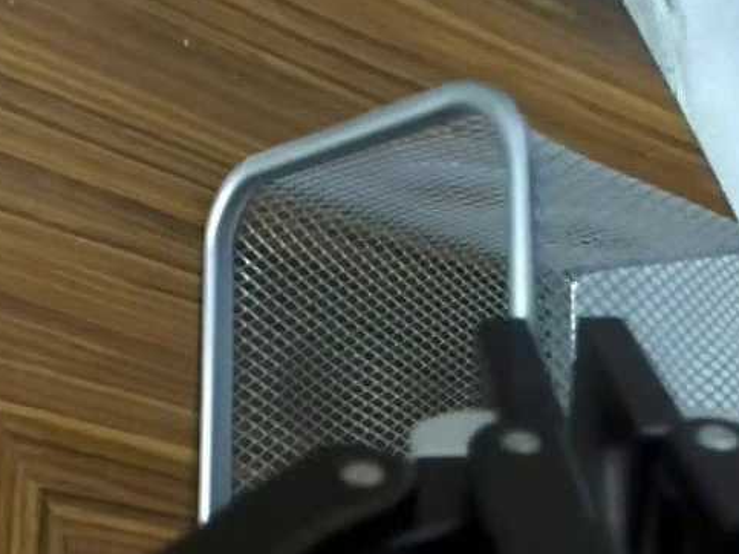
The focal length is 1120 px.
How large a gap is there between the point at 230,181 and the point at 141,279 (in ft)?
0.100

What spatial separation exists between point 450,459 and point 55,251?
13.4 cm

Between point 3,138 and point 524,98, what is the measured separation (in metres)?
0.140

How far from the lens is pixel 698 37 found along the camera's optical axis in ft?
2.154

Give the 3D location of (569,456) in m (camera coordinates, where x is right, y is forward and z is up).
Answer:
(0.022, 0.126, -0.020)

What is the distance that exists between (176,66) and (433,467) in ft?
0.503

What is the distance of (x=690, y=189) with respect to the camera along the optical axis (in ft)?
1.095

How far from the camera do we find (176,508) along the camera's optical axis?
24.7 cm

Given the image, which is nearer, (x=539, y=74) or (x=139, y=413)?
(x=139, y=413)

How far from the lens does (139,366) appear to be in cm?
24.6

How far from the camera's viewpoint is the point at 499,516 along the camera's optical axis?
0.351ft

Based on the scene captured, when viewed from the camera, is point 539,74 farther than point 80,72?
Yes

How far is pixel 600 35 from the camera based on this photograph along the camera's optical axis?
12.66 inches

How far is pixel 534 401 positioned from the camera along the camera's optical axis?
0.140 metres

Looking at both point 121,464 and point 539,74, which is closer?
point 121,464

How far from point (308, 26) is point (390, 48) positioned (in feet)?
0.077

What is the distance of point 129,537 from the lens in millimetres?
241

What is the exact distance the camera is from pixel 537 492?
0.116m

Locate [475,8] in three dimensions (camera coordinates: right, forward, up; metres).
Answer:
(0.028, 0.301, 0.072)

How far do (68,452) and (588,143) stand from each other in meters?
0.166

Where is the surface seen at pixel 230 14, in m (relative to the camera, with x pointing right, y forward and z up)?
(-0.033, 0.265, 0.062)
